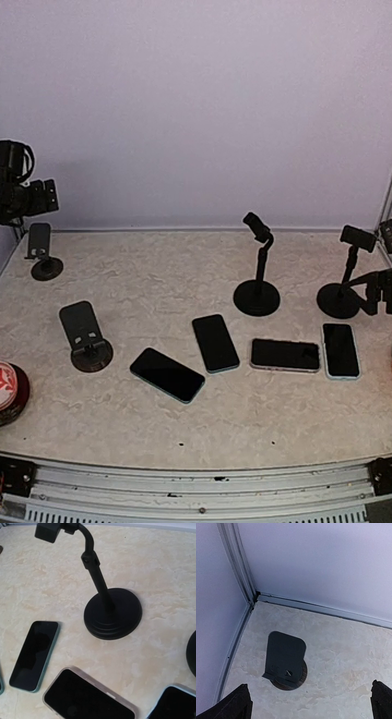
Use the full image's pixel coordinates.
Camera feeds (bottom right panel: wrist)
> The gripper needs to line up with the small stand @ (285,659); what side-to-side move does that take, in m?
Left: 0.043 meters
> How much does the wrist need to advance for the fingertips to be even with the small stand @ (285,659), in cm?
12.9 centimeters
